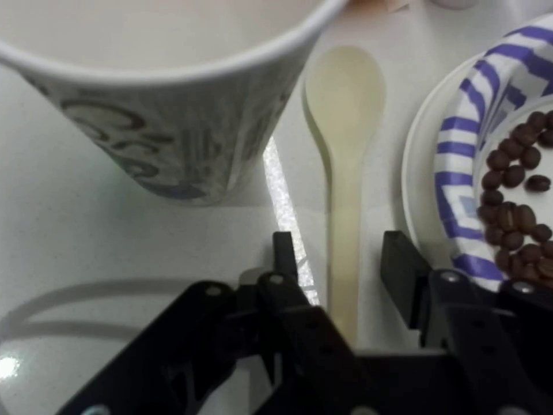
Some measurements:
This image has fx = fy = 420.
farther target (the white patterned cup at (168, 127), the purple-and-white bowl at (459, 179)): The purple-and-white bowl.
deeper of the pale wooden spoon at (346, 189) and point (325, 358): The pale wooden spoon at (346, 189).
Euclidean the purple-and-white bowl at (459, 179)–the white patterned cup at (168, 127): 4.7 inches.
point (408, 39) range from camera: 8.2 inches.
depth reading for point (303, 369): 3.3 inches.
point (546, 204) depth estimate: 7.6 inches.
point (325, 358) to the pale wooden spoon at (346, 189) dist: 4.2 inches.
